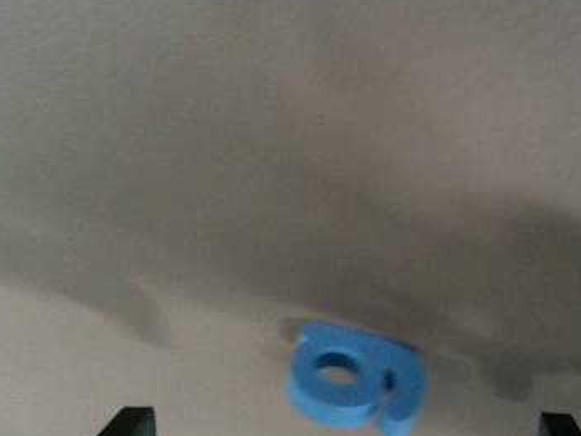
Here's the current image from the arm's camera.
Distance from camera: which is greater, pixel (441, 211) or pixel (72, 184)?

pixel (72, 184)

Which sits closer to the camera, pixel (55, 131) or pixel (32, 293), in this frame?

pixel (55, 131)

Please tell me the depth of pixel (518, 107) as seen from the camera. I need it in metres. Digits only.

0.113

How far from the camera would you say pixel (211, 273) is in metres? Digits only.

0.166

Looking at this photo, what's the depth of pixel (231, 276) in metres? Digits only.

0.164

